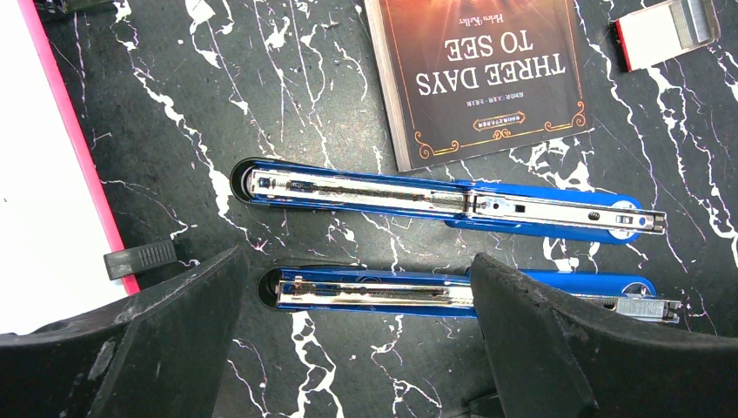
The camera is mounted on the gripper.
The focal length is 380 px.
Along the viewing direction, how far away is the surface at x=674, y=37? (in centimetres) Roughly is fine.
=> 27 cm
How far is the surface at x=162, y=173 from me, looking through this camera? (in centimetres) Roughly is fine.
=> 22 cm
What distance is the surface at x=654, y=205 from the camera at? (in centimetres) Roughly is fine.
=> 29 cm
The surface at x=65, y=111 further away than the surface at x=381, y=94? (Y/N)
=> N
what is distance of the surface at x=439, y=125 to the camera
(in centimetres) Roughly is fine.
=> 24 cm
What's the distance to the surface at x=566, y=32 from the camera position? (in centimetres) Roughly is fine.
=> 25 cm
